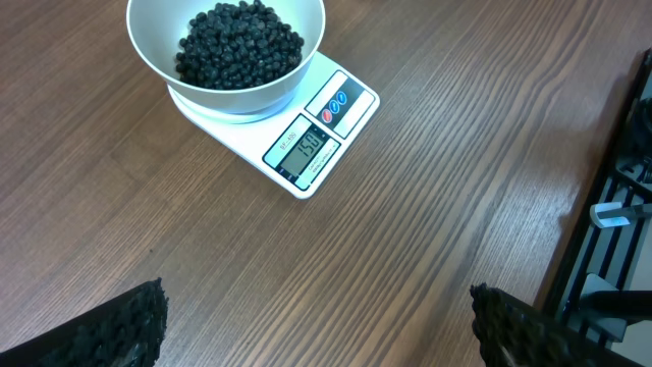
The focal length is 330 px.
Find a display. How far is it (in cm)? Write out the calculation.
Pixel: (297, 159)
Edge pixels: (287, 172), (317, 135)
Size in the image = √((317 - 287)² + (172 - 135)²) = 48 px
Actual size ≈ 5.0 cm
Distance from the camera = focal length × actual size / size in the image = 330 × 5.0 / 48 = 34.4 cm
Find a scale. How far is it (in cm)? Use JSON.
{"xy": [292, 138], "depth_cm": 34.0}
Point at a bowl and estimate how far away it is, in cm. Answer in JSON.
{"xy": [159, 18], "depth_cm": 30.7}
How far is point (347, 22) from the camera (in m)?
0.423
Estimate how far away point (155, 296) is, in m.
0.090
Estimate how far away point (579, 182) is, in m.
0.388
